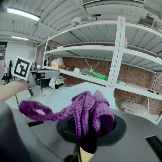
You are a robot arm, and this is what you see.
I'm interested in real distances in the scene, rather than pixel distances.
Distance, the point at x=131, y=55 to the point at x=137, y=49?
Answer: 0.677 m
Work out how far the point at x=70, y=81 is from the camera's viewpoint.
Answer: 1.704 m
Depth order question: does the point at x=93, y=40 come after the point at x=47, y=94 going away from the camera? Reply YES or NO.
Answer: NO
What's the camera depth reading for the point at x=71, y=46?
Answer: 1.684 m
